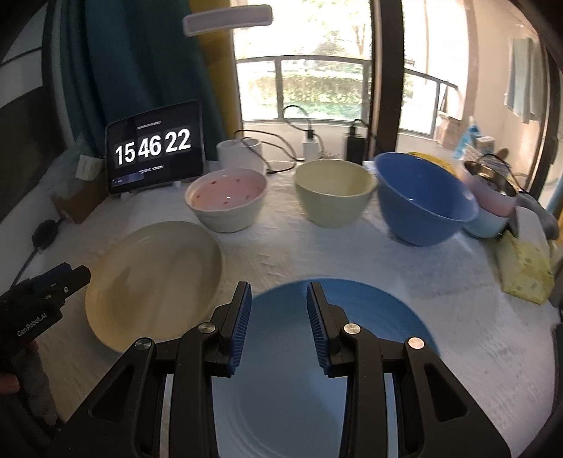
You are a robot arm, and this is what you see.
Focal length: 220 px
### Camera-to-spot at pixel (420, 135) range (inches)? Just the number.
65.2

### Camera-to-spot at pixel (222, 70) range (inches)? Just the number.
13.1

### Camera-to-spot at pixel (226, 87) range (inches)? Just the number.
14.2

### Camera-to-spot at pixel (273, 409) range (inches)? Just the number.
5.2

### Camera-to-spot at pixel (309, 360) range (inches)? Just the number.
6.5

### Camera-to-spot at pixel (121, 106) range (inches)? Just the number.
14.7

